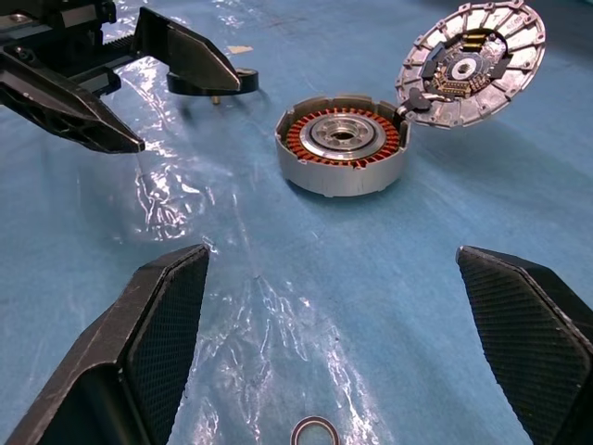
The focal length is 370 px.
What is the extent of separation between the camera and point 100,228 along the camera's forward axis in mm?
244

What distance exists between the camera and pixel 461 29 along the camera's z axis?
0.248m

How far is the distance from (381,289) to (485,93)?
14.0 cm

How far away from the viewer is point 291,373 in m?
0.172

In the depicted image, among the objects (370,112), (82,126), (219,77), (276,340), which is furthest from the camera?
(370,112)

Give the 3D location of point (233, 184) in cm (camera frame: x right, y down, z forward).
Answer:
(-4.2, -2.8, 26.5)

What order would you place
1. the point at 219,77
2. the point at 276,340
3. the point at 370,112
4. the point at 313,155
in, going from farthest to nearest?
1. the point at 370,112
2. the point at 313,155
3. the point at 219,77
4. the point at 276,340

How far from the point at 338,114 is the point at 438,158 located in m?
0.082

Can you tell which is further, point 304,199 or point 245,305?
point 304,199

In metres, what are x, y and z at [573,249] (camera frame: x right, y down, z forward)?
(0.163, 0.015, 0.210)

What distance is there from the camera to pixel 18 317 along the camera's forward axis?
0.659 ft

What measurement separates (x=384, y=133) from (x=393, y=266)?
98 millimetres

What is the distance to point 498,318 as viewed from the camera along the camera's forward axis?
0.277 ft

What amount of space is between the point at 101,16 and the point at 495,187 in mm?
260

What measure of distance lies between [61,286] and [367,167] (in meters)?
0.196

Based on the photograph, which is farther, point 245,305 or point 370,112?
point 370,112

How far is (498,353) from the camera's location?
84mm

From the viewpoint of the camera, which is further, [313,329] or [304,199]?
[304,199]

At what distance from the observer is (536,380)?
2.75 inches

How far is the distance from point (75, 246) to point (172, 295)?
19.5cm

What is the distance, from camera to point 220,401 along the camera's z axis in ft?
0.541

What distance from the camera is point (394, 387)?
165 millimetres

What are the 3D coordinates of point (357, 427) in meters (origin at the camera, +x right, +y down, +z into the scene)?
(0.028, 0.087, 0.155)
